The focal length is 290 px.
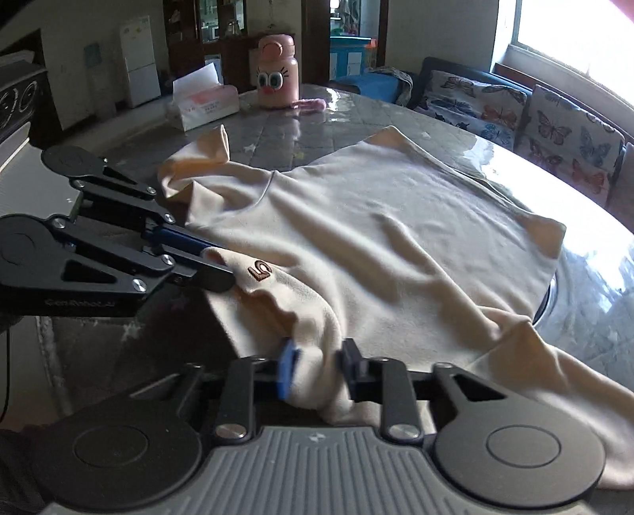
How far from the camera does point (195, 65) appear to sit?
3079 mm

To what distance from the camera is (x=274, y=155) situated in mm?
361

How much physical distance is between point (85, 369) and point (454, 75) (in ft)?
6.47

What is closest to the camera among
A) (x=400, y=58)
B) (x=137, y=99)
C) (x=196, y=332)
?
(x=196, y=332)

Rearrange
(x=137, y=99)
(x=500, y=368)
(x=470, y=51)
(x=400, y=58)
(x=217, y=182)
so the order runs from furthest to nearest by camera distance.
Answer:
(x=137, y=99)
(x=400, y=58)
(x=470, y=51)
(x=217, y=182)
(x=500, y=368)

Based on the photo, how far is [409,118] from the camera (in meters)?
0.49

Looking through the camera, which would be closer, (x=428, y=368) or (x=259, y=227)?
(x=428, y=368)

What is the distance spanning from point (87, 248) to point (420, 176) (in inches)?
13.51

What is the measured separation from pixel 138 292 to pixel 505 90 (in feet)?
6.08

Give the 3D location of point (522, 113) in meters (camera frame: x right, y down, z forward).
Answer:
(1.147, -0.896, 1.158)

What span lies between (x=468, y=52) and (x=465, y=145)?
164.2 cm

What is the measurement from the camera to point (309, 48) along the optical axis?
209.4 centimetres

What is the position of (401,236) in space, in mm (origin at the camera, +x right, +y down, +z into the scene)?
(74, -33, 251)

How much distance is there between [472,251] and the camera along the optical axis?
24.6 cm

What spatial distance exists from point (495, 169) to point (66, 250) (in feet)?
1.63

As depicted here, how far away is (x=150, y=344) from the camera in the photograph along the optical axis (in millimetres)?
180

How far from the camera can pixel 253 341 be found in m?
0.16

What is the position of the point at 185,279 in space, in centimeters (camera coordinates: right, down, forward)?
(-7.4, 0.3, 15.3)

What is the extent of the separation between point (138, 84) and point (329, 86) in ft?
11.80

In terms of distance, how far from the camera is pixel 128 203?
0.472ft

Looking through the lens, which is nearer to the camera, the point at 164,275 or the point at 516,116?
the point at 164,275

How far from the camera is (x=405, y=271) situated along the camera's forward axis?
22.2 cm

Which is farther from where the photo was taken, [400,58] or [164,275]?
[400,58]
